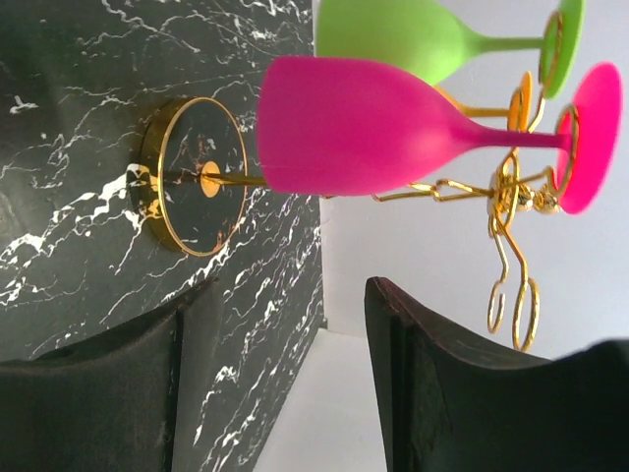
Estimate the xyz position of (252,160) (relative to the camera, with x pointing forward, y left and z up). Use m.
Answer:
(0.511, 0.083, 0.104)

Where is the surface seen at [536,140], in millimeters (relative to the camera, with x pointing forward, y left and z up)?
(202, -116, 52)

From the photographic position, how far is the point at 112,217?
0.973 ft

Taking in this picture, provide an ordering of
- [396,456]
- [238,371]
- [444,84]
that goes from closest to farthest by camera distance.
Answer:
[396,456], [238,371], [444,84]

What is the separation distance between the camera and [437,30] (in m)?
0.262

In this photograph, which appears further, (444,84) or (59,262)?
(444,84)

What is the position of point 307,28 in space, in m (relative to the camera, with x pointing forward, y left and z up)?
(0.648, 0.014, 0.357)

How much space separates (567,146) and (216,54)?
347 millimetres

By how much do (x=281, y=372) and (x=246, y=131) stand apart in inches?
17.46

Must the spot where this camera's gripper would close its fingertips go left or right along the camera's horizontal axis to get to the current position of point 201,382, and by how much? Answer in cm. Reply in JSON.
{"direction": "left", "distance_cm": 2.8}

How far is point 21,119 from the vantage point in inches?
8.82

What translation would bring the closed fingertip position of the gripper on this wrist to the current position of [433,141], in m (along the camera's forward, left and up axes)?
(0.050, -0.070, 0.068)

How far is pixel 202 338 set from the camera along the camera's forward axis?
0.123 m

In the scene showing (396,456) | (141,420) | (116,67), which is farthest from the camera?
(116,67)

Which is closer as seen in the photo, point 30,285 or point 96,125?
point 30,285

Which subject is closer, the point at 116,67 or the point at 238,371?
the point at 116,67

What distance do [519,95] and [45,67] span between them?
14.59 inches

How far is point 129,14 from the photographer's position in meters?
0.290

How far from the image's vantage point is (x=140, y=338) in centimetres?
8.4

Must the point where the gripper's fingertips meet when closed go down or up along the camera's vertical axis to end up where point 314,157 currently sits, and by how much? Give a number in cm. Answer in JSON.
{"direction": "up", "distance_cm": 6.0}

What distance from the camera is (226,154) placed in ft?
1.346

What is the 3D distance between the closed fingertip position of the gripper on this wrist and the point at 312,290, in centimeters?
70.7

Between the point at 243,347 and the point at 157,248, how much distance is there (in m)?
0.245

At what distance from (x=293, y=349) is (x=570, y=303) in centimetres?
56.9

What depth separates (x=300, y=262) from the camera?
746 millimetres

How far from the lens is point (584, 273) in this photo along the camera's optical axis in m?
0.742

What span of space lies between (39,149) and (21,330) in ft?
0.370
